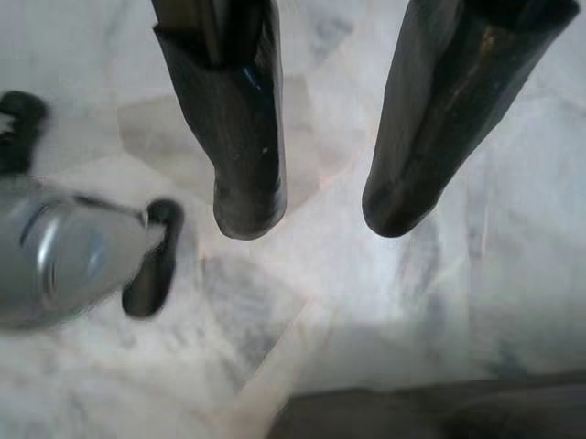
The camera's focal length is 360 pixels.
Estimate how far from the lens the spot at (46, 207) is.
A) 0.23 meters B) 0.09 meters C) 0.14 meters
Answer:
A
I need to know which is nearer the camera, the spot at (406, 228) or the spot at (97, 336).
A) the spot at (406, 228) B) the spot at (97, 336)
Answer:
A
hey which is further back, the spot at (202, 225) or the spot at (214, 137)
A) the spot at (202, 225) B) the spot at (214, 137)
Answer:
A
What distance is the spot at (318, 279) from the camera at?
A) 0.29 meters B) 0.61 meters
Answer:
B
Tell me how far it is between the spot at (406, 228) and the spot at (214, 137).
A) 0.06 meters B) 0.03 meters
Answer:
A
